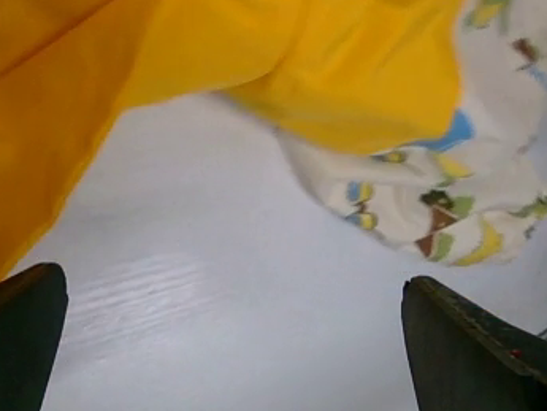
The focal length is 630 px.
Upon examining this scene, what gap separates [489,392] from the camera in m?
0.10

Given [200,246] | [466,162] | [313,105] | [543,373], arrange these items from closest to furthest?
[543,373] → [313,105] → [200,246] → [466,162]

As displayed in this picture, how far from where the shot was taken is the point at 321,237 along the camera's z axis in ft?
1.22

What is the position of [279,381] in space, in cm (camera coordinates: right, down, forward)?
(0.4, 10.4, 36.5)

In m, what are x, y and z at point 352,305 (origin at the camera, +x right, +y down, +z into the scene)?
(0.051, 0.064, 0.403)

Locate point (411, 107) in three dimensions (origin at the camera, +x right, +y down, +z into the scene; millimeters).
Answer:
(62, -45, 286)

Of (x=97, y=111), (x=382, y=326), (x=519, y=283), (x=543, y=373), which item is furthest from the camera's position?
(x=519, y=283)

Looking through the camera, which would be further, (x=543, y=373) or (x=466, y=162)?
(x=466, y=162)

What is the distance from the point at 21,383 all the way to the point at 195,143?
7.45 inches

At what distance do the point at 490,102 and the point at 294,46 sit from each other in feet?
0.53

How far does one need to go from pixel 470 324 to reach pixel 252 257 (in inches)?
9.22

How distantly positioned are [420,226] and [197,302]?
0.552 feet

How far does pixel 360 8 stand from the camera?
0.837ft

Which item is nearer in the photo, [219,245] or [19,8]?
[19,8]

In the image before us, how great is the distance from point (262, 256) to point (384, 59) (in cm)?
12.8

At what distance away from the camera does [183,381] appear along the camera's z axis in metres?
0.32

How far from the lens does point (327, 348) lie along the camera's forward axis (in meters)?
0.39

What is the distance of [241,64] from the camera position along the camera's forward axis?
228 millimetres

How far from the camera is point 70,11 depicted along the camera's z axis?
0.675 ft

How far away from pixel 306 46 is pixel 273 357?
0.617ft

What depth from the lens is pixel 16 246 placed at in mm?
186

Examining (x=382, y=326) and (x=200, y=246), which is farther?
(x=382, y=326)

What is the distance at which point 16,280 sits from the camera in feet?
0.42
